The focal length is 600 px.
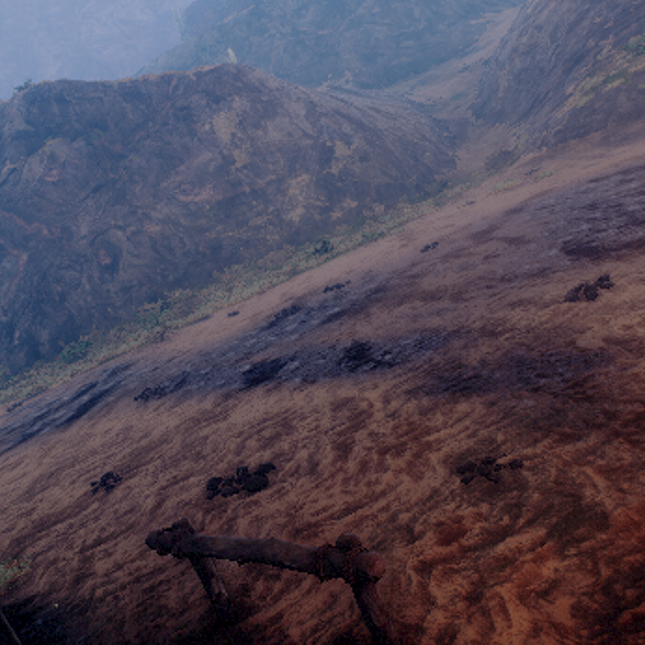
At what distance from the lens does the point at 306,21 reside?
59.8 metres

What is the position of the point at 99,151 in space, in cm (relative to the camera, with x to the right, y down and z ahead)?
(-1103, -824, 2938)

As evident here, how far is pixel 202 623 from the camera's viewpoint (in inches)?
174

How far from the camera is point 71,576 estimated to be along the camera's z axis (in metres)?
5.82

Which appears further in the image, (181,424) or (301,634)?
(181,424)

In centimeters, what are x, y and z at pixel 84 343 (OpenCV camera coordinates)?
(-897, 84, 2166)

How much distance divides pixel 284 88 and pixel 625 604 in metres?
31.4

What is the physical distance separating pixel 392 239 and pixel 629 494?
1610cm

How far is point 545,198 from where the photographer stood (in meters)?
16.6

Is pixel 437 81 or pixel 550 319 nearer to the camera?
pixel 550 319

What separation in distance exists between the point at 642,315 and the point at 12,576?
25.5 ft

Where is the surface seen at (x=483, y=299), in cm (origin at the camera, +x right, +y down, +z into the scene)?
(257, -32, 1012)

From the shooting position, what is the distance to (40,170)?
93.7 ft

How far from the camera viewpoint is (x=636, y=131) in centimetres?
2087

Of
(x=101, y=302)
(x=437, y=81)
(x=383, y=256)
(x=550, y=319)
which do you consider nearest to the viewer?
(x=550, y=319)

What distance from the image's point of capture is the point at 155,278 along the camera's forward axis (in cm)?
2451

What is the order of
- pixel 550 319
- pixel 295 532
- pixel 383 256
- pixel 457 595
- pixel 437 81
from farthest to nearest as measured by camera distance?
pixel 437 81, pixel 383 256, pixel 550 319, pixel 295 532, pixel 457 595

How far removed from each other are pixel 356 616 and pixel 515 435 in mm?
2445

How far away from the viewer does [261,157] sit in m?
28.2

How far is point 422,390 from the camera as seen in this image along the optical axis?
24.3 feet

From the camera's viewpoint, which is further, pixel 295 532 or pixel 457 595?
pixel 295 532

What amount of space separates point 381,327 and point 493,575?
696 cm

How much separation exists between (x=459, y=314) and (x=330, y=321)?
337 centimetres
